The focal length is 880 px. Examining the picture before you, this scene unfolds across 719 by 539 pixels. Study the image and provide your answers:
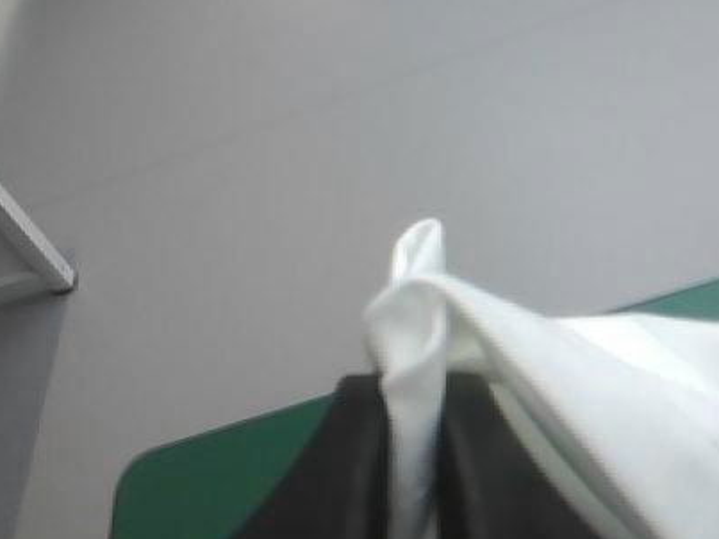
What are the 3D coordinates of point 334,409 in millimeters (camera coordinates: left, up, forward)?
(3, -16, 104)

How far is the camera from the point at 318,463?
96 mm

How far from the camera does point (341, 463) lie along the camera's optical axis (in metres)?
0.094

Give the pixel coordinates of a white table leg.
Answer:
[0, 204]

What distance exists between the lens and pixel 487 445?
0.314 ft

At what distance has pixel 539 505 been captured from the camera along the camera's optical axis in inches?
3.36

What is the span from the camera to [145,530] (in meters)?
0.744

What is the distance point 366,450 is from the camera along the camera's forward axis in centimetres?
9.6

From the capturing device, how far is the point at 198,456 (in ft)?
2.543

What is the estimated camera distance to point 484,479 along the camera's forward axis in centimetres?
8.9

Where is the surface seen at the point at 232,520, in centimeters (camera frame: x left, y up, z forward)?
(9.8, -19.6, 71.9)
